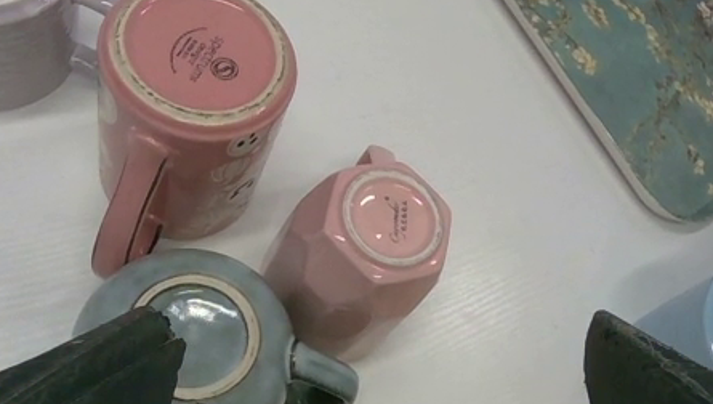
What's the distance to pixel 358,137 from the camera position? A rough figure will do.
around 46 cm
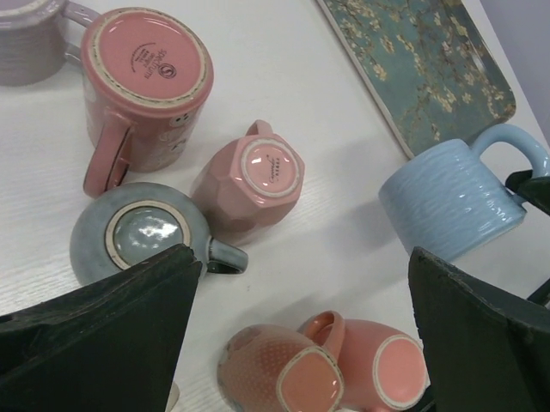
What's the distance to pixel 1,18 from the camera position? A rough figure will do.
around 27 cm
